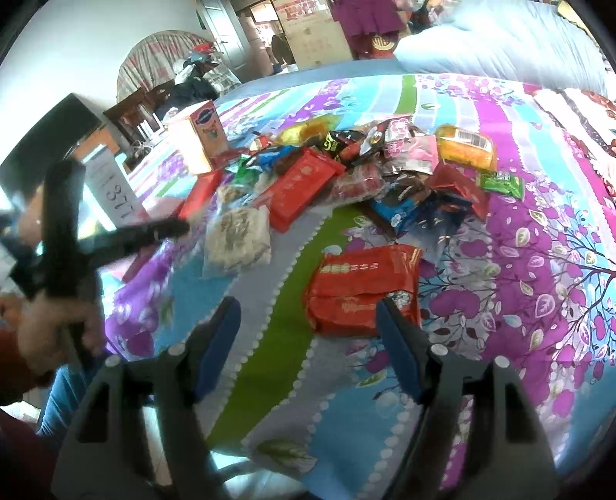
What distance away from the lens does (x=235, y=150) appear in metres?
0.40

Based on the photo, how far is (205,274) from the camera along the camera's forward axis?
0.25 m

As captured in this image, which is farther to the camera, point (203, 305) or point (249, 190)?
point (249, 190)

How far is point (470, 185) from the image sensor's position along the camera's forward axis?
7.91 inches

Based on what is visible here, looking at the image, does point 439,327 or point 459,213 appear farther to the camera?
point 459,213

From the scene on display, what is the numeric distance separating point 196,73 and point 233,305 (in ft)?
7.68

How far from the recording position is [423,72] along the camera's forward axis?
0.57 metres

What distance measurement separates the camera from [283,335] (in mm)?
181

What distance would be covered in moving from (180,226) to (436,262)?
0.24m

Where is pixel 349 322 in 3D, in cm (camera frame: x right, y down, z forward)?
(3.1, 5.3, 15.3)

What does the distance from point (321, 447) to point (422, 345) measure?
0.11 m

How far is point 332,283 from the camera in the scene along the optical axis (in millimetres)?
176

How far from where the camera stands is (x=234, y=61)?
1.88 m

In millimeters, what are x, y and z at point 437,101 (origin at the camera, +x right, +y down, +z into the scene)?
(300, -319, 394)

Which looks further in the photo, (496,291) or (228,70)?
(228,70)

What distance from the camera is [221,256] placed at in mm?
241

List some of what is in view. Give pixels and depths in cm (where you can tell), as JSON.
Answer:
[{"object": "grey duvet", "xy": [500, 38]}, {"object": "white numbered box", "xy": [111, 192], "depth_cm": 25.4}, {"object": "flowered bedspread", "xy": [539, 250]}, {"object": "red snack packet", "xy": [362, 292], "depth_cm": 16.1}]

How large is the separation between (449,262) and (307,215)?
16.1 cm
